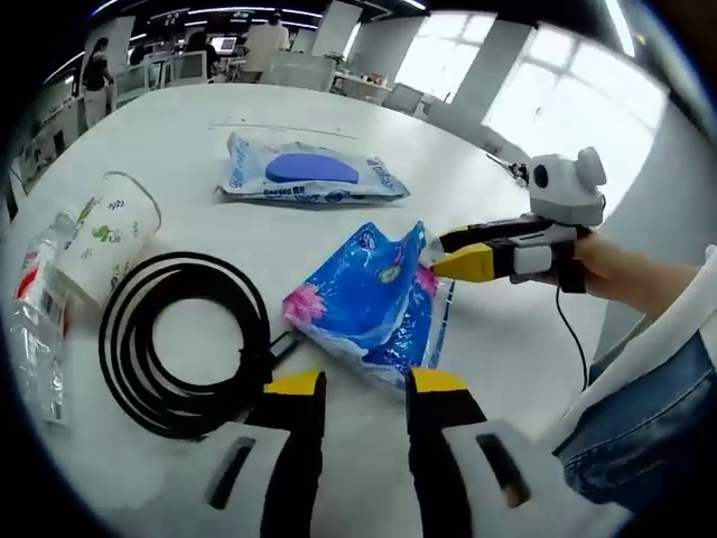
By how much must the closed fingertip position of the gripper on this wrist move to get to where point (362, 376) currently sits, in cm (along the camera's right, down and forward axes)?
(0.0, 1.8, 1.3)

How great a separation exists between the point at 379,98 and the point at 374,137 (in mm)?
3088

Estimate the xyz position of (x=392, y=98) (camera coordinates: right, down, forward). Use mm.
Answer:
(341, -2166, 2466)

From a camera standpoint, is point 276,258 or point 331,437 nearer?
point 331,437

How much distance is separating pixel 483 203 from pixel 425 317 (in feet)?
1.268

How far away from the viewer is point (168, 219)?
15.4 cm

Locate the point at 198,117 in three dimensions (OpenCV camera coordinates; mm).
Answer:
(-339, -303, 315)

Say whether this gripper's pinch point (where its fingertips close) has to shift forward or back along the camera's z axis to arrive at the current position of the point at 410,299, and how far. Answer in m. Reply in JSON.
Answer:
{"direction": "forward", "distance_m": 0.045}

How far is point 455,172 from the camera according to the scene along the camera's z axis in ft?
1.736

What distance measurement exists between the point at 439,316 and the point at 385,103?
317.6 centimetres

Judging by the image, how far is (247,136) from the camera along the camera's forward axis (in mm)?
299

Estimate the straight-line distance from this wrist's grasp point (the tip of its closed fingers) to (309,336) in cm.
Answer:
3.8

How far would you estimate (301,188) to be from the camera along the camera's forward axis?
22.1 centimetres

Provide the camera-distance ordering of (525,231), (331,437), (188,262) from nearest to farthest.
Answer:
(331,437) → (188,262) → (525,231)

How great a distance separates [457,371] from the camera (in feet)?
0.530

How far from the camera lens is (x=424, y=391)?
0.085 meters

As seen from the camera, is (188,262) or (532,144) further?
(532,144)

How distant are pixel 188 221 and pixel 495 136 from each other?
9.421ft

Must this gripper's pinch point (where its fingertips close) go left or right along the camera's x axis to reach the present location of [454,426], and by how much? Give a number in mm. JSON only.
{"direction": "right", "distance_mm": 32}

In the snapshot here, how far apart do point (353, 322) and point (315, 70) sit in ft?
5.425

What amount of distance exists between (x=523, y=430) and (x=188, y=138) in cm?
55.6

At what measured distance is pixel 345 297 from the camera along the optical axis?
0.163 m

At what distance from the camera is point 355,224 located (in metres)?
0.235

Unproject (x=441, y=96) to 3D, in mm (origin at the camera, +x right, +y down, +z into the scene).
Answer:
(1110, -2484, 2677)

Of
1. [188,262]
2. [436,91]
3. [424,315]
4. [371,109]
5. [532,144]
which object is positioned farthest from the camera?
[436,91]

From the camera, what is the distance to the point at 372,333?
136 millimetres

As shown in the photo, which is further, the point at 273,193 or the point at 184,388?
the point at 273,193
